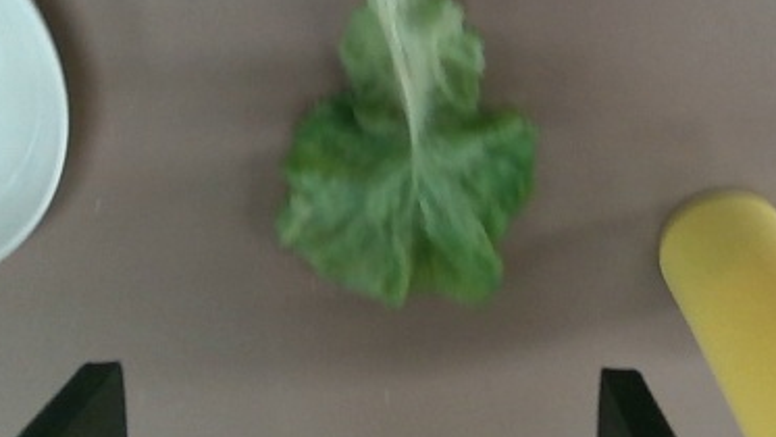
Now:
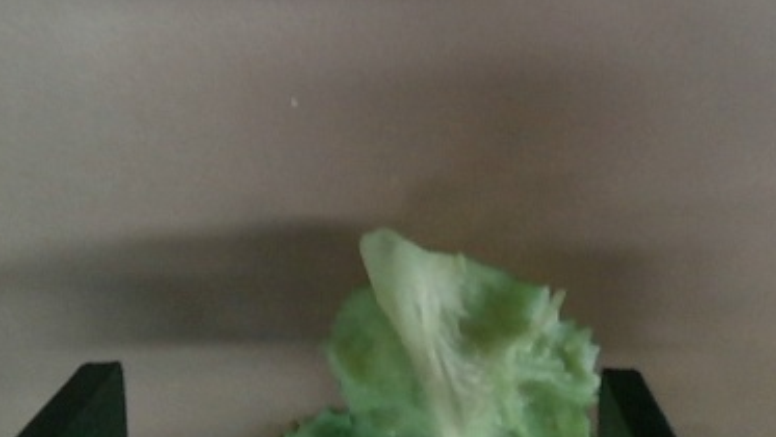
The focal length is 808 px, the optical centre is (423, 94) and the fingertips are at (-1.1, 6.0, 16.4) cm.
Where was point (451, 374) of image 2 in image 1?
[403, 42]
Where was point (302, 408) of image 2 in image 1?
[325, 89]
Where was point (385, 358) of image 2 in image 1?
[371, 43]
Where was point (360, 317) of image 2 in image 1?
[357, 24]
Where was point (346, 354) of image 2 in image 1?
[349, 46]
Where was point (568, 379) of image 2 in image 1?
[468, 60]
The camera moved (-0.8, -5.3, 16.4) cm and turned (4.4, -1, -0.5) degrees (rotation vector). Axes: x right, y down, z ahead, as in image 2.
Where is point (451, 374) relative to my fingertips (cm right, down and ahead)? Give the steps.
Match in image 1: (403, 42)
Lens distortion: small
Corrected for the turn = (403, 42) rotated by (-4.4, 1, 0.5) degrees = (417, 104)
Shift in y = 104 − 374 = -270 px
Pixels from centre = 104 − 94 = 10 px
Depth = (focal length × move down − pixels from centre × move ahead) / shift = (808 × (-5.3) − 10 × 16.4) / (-270) = (-4282.4 − 164) / (-270) = -4446.4 / (-270) = 16.5 cm
Right of the camera = (x − centre x) × depth / focal length = (451 − 423) × 16.5 / 808 = 0.6 cm
Down from the camera = (y − centre y) × depth / focal length = (374 − 94) × 16.5 / 808 = 5.7 cm
Offset = (right, down, depth) − fingertips = (0.6, 5.7, 16.5) − (-1.1, 6.0, 16.4) = (1.7, -0.3, 0.1) cm
Between the fingers? yes
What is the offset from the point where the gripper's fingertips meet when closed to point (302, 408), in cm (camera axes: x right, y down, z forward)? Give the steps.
Match in image 1: (325, 89)
Lens distortion: small
Corrected for the turn = (325, 89) rotated by (-4.4, 1, 0.5) degrees = (339, 150)
Shift in y = 150 − 408 = -258 px
Pixels from centre = 150 − 94 = 56 px
Depth = (focal length × move down − pixels from centre × move ahead) / shift = (808 × (-5.3) − 56 × 16.4) / (-258) = (-4282.4 − 918.4) / (-258) = -5200.8 / (-258) = 20.2 cm
Right of the camera = (x − centre x) × depth / focal length = (302 − 423) × 20.2 / 808 = -3.0 cm
Down from the camera = (y − centre y) × depth / focal length = (408 − 94) × 20.2 / 808 = 7.9 cm
Offset = (right, down, depth) − fingertips = (-3.0, 7.9, 20.2) − (-1.1, 6.0, 16.4) = (-1.9, 1.9, 3.8) cm
Between the fingers? no
